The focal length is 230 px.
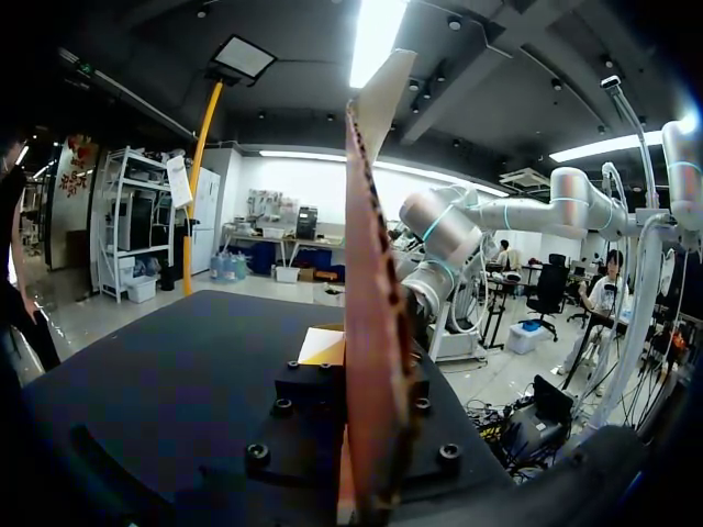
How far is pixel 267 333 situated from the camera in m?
0.475

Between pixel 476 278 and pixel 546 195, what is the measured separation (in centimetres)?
500.9

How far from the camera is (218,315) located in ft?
1.674

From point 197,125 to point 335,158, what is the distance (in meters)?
2.970

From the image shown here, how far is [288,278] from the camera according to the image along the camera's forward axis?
3.943 metres

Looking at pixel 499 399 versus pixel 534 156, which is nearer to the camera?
pixel 499 399

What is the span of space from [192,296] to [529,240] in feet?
20.898

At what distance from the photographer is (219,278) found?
3332 mm

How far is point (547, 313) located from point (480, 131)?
3469 mm

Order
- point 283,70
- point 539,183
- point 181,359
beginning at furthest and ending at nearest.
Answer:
point 539,183
point 283,70
point 181,359

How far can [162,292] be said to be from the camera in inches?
90.84

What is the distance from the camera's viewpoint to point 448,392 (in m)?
0.318

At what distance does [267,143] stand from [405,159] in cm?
289.9

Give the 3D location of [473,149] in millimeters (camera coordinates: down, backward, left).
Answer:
(-2492, -4441, -2794)

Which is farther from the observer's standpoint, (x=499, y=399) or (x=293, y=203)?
(x=293, y=203)

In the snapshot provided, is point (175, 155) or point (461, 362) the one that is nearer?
point (461, 362)

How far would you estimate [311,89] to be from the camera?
3117 millimetres

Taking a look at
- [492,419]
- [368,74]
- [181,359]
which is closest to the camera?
[181,359]

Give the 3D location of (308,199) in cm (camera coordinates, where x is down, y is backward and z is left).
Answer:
(-118.6, -457.8, 92.1)

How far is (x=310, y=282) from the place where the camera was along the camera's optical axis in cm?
409.8

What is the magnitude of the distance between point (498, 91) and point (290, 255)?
461.1cm

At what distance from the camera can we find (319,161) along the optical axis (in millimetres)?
4574

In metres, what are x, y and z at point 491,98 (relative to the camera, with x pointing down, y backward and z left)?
(-2.408, -2.423, -2.090)
